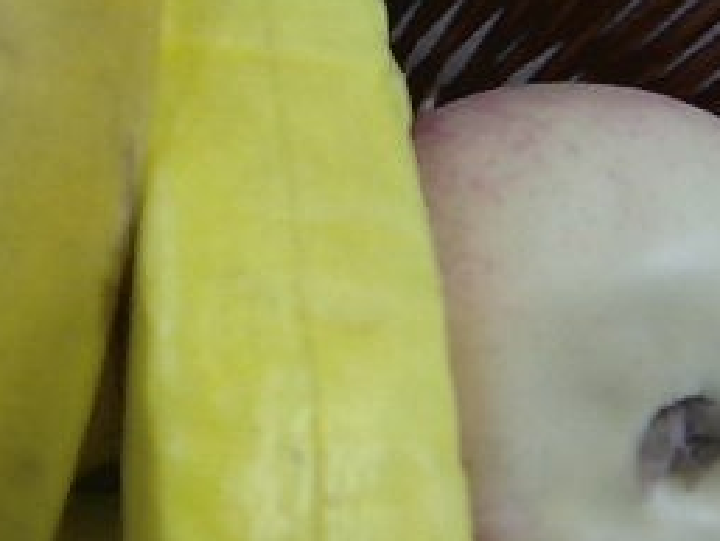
**From the point at (x=183, y=60), how far is the point at (x=645, y=54) (cm)?**
The point at (x=183, y=60) and the point at (x=645, y=54) sit about 9.7 cm from each other.

**Check whether the distance from the camera to the point at (x=298, y=248) is below 9.9 cm.**
no

**How far is the point at (x=247, y=163) from where the picture was taken (cm)?**
In camera coordinates, the point at (x=247, y=163) has a depth of 13.4 cm.

**Please report the distance between the lens and the point at (x=446, y=421). [cm]**
From the lens, the point at (x=446, y=421) is about 13.2 cm away.

